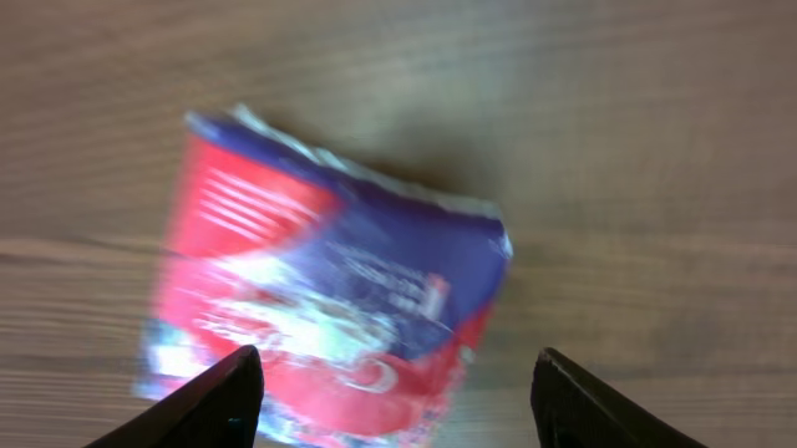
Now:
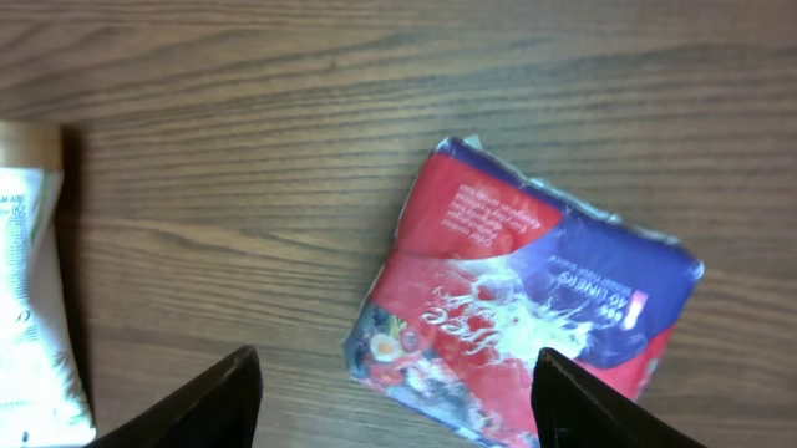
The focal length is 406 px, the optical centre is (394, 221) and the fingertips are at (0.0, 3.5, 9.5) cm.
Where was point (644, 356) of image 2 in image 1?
[451, 346]
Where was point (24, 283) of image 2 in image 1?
out of view
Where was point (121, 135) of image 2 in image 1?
out of view
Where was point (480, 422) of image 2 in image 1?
[287, 426]
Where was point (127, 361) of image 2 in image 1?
out of view
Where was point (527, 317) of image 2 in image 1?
[313, 315]
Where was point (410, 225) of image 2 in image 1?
[177, 224]
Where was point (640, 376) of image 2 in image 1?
[448, 366]
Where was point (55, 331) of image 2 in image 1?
out of view
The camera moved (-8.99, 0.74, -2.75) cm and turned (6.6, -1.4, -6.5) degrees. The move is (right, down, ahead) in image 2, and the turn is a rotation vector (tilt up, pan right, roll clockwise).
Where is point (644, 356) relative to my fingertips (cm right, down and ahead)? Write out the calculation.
Match in image 1: (451, 346)
Lens distortion: small
With the camera's turn undone = (451, 346) rotated by (-6.6, 1.4, 6.5) degrees = (446, 406)
Disparity in x = 446 - 644 = -198 px
Pixels from centre = 446 - 394 = 52 px
Depth = (focal length * move right - pixels from centre * move ahead) / disparity = (406 * (-8.99) - 52 * (-2.75)) / (-198) = (-3649.94 - (-143)) / (-198) = -3506.94 / (-198) = 17.7 cm
Right of the camera: about 11.0 cm
Down from the camera: about 6.0 cm
Offset = (right, down, depth) - fingertips = (11.0, 6.0, 17.7) - (0.0, 3.5, 9.5) = (11.0, 2.5, 8.2) cm
Between the fingers? no
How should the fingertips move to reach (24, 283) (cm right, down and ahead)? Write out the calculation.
Match in image 1: out of view, so can't triangulate
Estimated depth: about 22.3 cm
Right of the camera: about -20.6 cm
Down from the camera: about 3.4 cm
Offset = (right, down, depth) - fingertips = (-20.6, 3.4, 22.3) - (0.0, 3.5, 9.5) = (-20.6, -0.1, 12.8) cm
Between the fingers? no
